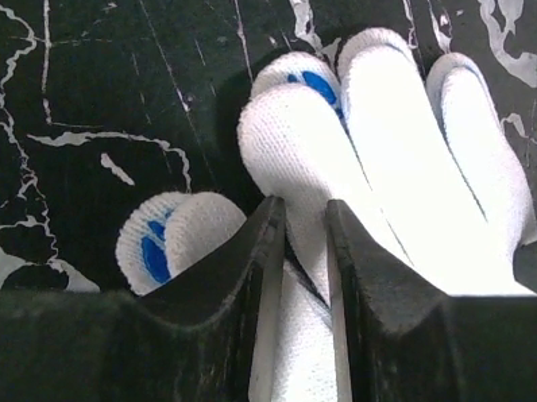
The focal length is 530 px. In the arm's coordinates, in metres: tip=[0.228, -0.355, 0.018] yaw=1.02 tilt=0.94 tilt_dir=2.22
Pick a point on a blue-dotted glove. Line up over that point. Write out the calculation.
Blue-dotted glove: at (405, 154)
Going straight down, the gripper lands at: (304, 211)
Offset right in the picture: about 0.026 m
Offset up in the picture: about 0.016 m
Picture right, in the arm's axes = (cos(yaw), sin(yaw)) = (cos(1.02), sin(1.02)) = (0.523, 0.852)
Picture up, in the arm's axes = (-sin(yaw), cos(yaw)) = (-0.852, 0.523)
Move = offset right * picture right + offset up * picture up = 0.026 * (0.523, 0.852) + 0.016 * (-0.852, 0.523) = (0.000, 0.031) m
New position = tip + move = (0.228, -0.355) + (0.000, 0.031) = (0.228, -0.324) m
Length of the move = sqrt(0.000^2 + 0.031^2) = 0.031 m
Lined up before the move (within 0.02 m)? 0.031 >= 0.02, so no
